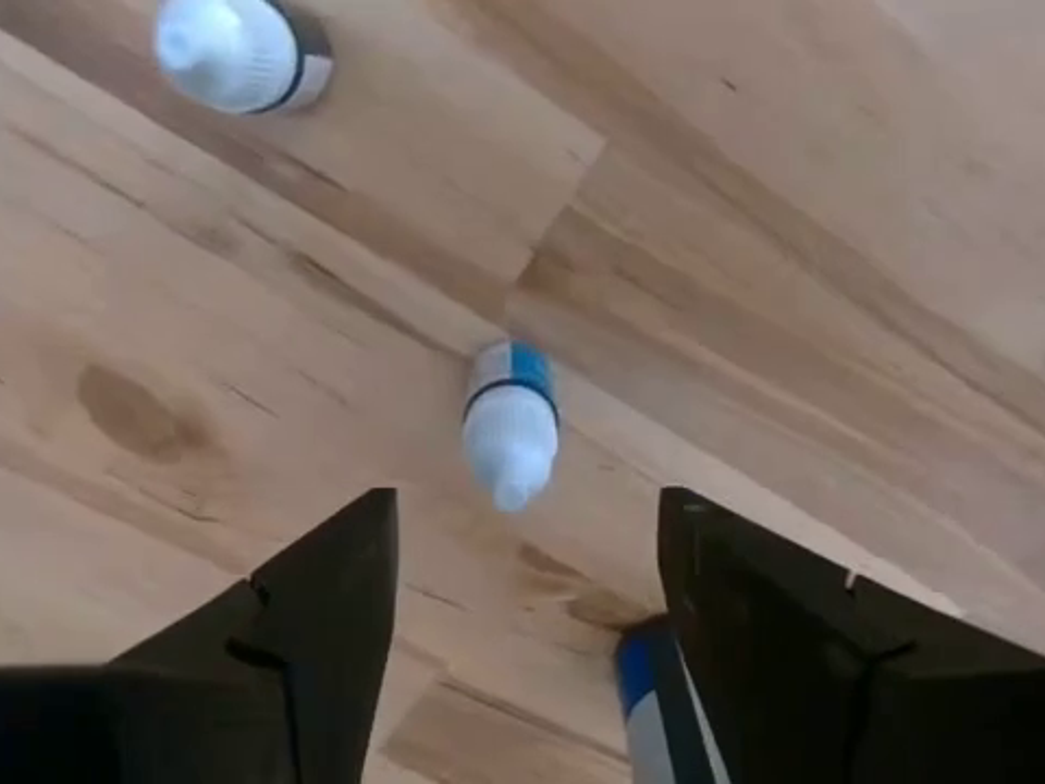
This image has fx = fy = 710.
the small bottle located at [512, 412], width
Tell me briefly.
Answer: About 1.7 cm.
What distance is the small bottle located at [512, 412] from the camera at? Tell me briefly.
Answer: About 12.7 cm from the camera.
